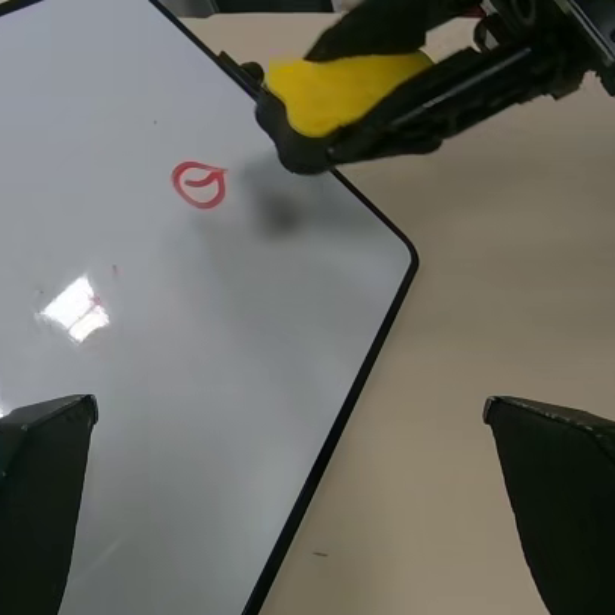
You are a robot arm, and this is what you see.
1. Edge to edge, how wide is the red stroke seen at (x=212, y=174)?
0.9 inches
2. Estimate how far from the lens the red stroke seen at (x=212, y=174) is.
9.5 inches
